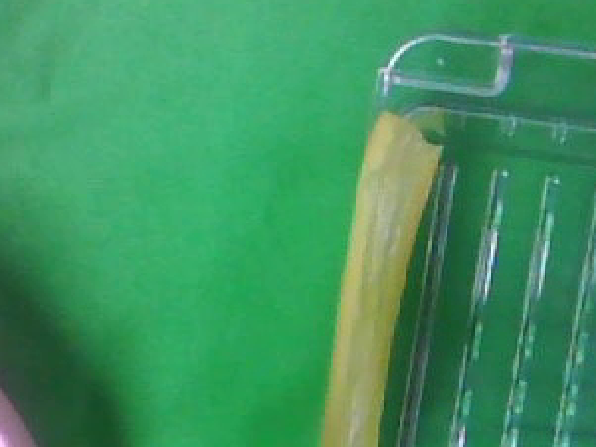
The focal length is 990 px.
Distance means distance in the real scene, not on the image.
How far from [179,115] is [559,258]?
0.287ft

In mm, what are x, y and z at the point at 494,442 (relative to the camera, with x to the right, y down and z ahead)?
(43, 48, 215)

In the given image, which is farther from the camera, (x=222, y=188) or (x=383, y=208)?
(x=222, y=188)

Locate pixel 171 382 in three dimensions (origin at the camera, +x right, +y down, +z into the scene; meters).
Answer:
(-0.028, 0.036, 0.220)

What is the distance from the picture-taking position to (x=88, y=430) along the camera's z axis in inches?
8.71

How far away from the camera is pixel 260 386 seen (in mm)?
219

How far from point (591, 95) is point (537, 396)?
0.065 m

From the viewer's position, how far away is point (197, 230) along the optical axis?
0.715 ft

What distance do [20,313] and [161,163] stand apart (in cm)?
4.7

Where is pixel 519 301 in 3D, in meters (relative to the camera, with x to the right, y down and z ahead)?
(0.048, 0.017, 0.214)

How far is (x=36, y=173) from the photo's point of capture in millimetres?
219

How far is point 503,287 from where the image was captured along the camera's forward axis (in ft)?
0.702

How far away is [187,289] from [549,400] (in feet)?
0.271

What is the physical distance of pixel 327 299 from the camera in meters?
0.217

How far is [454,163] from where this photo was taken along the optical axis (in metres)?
0.214

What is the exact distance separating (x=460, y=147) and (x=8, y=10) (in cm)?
10.2

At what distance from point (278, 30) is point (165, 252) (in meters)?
0.054

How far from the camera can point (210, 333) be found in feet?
0.718

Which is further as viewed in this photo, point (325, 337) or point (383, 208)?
point (325, 337)

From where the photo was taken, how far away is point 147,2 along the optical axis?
0.709 ft
